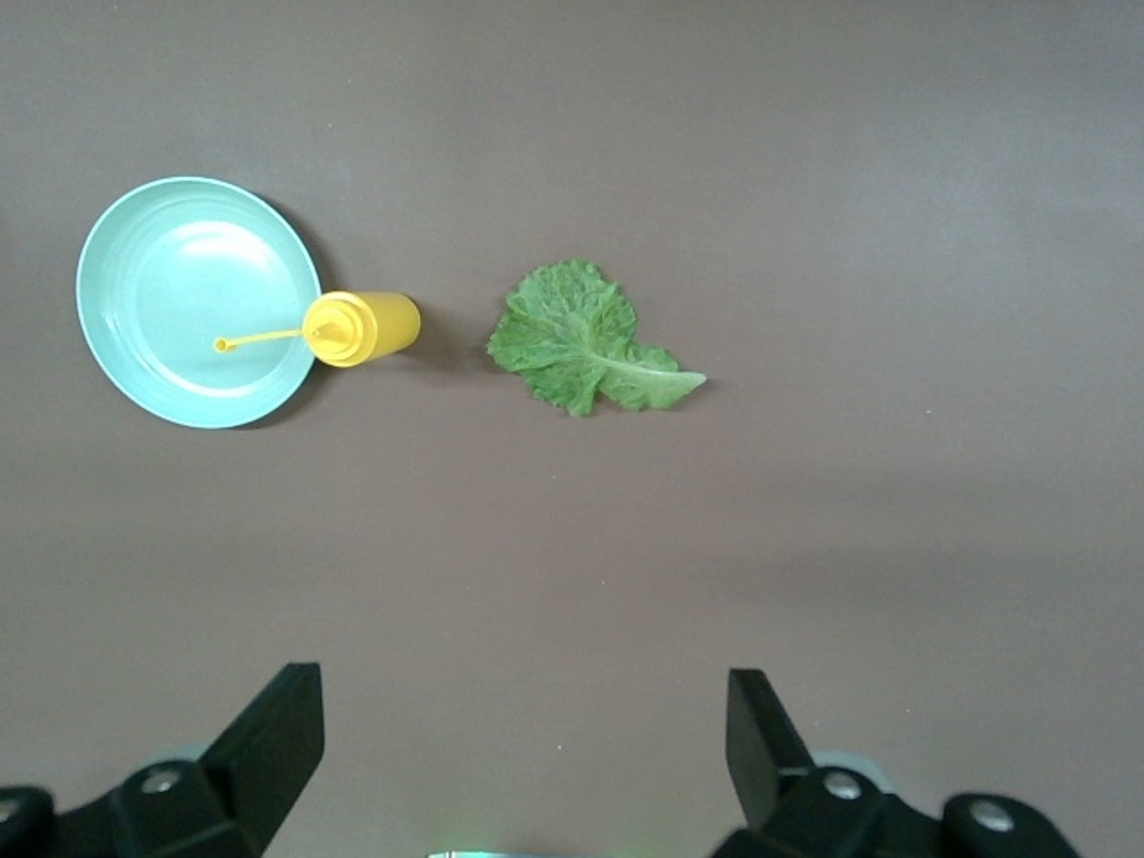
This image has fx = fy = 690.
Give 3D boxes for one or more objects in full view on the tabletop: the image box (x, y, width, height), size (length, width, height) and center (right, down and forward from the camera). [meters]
yellow squeeze bottle: [302, 291, 118, 77], [0.045, 0.043, 0.153], [-0.142, -0.076, 0.504] m
green lettuce leaf: [486, 261, 220, 155], [0.156, 0.109, 0.028], [0.011, -0.061, 0.568] m

